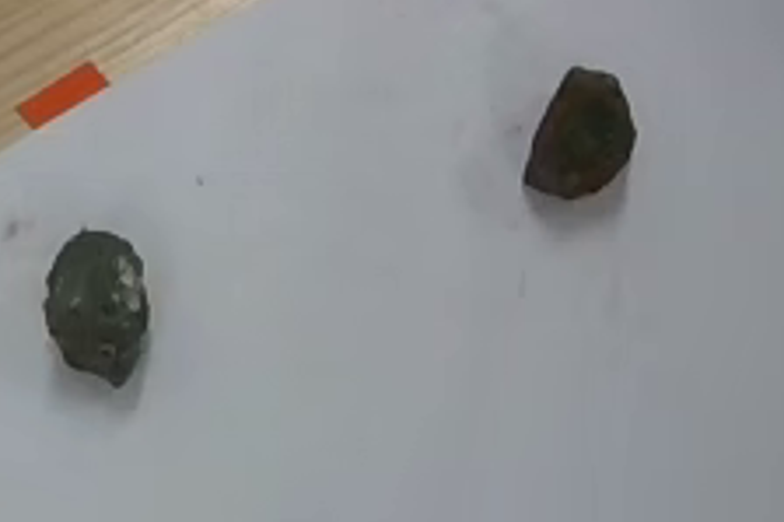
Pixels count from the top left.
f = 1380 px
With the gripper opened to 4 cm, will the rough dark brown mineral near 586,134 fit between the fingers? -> Yes.
